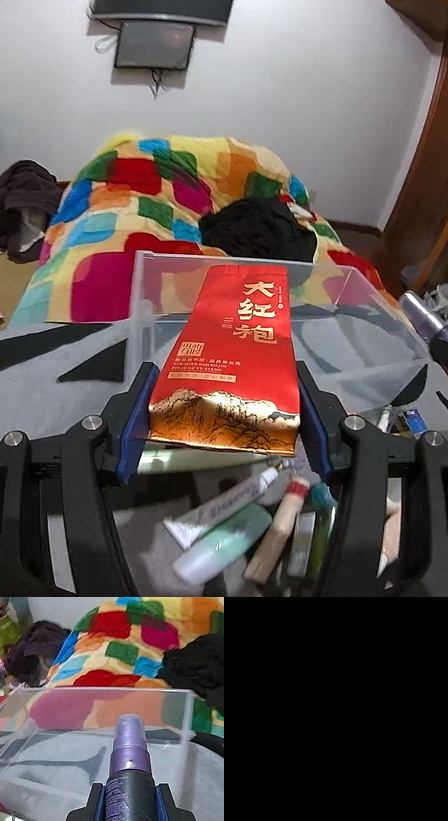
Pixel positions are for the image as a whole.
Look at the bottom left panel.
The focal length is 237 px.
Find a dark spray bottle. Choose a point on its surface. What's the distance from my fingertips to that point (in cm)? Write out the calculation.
Where the fingertips would meet: pixel (129, 798), depth ≈ 12.9 cm
Dark spray bottle: pixel (130, 804), depth ≈ 10.0 cm
Forward = object depth − fingertip depth = 10.0 − 12.9 = -2.9 cm
Right of the fingertips ≈ 0.0 cm
Down from the fingertips ≈ -0.5 cm
Straight-line distance = √(forward² + right² + down²) = √((-2.9)² + 0.0² + (-0.5)²) = 2.9 cm
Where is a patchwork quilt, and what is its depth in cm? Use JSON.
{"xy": [170, 632], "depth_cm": 76.6}
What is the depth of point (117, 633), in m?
0.754
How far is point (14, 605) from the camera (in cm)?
148.4
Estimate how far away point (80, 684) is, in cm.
56.2
